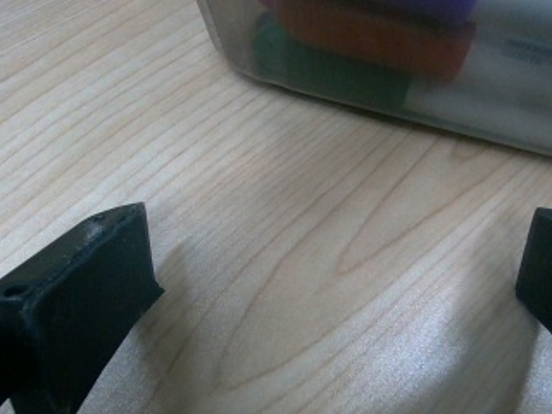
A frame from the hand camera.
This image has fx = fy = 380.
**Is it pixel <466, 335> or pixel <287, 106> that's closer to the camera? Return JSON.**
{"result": "pixel <466, 335>"}

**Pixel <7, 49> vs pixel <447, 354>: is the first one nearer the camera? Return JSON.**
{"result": false}

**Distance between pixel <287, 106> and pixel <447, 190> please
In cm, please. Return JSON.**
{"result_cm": 5.7}

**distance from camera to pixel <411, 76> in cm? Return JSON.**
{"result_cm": 10.2}

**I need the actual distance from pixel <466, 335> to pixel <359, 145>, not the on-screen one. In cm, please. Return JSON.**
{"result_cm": 6.2}

